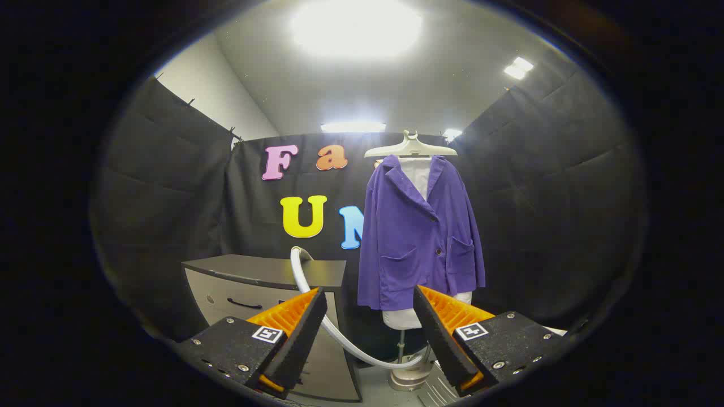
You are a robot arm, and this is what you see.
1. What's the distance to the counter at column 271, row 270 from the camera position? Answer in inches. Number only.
17.7
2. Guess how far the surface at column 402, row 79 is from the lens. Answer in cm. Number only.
185.4
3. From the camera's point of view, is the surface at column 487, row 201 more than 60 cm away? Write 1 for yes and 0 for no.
1
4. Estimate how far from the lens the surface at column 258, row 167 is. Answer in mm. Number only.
1159
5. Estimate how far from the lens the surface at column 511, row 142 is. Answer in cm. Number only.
76.0
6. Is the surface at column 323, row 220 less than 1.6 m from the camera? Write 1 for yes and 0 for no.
1
